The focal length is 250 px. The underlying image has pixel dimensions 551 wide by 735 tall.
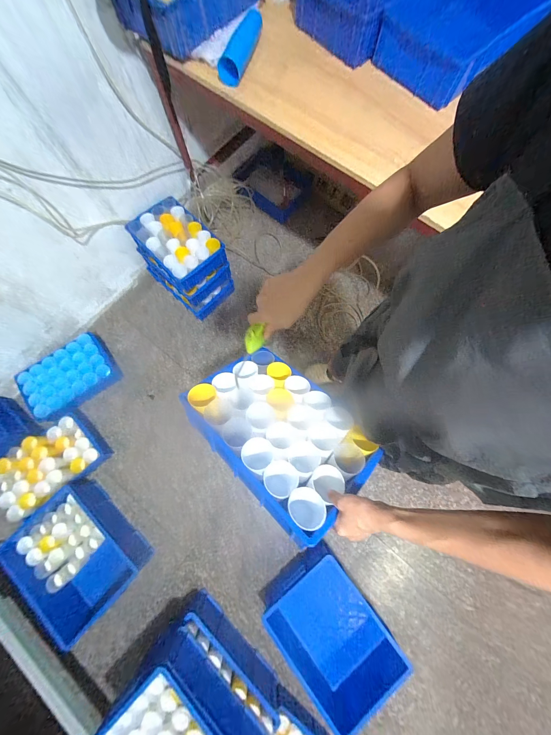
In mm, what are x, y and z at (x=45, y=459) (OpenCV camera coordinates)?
(-1019, 408, 1128)

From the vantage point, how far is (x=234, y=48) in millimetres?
704

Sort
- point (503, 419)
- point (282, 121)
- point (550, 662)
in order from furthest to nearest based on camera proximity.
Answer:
point (550, 662)
point (282, 121)
point (503, 419)

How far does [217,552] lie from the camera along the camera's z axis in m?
1.137

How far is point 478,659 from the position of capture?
3.411 feet

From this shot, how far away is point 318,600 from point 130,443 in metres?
1.098

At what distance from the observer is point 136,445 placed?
1267 millimetres

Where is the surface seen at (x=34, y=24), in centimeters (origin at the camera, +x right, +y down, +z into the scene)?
(-65.3, -93.1, 69.1)

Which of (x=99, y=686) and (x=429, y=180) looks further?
(x=99, y=686)

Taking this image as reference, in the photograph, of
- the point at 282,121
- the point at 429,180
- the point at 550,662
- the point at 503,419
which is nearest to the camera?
the point at 503,419

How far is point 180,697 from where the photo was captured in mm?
790

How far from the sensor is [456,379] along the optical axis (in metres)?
0.211

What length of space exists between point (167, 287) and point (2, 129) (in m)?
0.702

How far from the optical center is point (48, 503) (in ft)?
3.657

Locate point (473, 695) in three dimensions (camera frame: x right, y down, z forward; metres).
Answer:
(0.794, 1.317, 1.022)

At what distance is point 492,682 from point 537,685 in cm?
20.2

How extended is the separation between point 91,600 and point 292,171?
2173 millimetres

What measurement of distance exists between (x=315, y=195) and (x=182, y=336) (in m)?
1.094

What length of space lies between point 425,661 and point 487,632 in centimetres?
29.6

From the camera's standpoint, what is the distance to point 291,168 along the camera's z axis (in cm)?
132.5

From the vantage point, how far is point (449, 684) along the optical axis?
102.5cm

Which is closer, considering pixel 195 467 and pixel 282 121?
pixel 282 121

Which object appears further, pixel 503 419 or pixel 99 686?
pixel 99 686
